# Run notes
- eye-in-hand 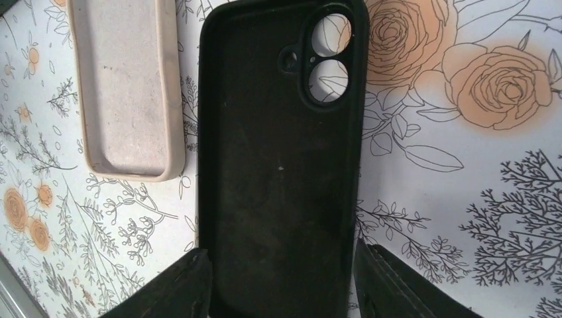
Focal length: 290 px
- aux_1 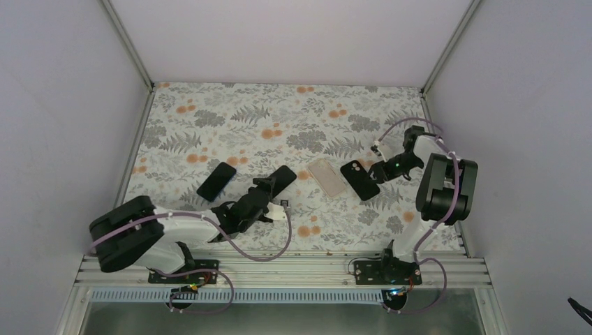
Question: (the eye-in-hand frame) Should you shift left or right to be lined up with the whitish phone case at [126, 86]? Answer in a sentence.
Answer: Relative to the end effector, the whitish phone case at [126, 86] falls on the left.

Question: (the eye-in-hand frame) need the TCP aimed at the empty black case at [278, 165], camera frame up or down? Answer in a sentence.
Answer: Per the wrist feed, pointing the jaws at the empty black case at [278, 165] needs a move up.

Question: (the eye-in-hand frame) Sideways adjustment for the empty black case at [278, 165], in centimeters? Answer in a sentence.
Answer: The lateral offset of the empty black case at [278, 165] from the gripper fingertips is 0.5 centimeters to the left.

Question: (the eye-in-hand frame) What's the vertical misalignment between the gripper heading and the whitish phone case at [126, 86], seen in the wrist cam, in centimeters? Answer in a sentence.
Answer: Measured in the wrist cam image, the whitish phone case at [126, 86]'s vertical distance from the end effector's aim line is 4.0 centimeters up.

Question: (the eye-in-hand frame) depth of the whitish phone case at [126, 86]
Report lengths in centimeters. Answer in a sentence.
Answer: The estimated depth of the whitish phone case at [126, 86] from the camera is 17.0 centimeters.

